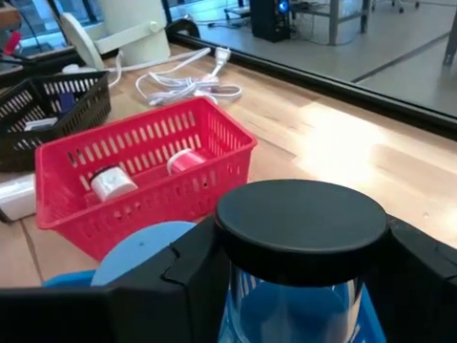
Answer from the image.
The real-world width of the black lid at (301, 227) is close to 4.4 centimeters.
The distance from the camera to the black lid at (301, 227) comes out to 8.1 centimeters.
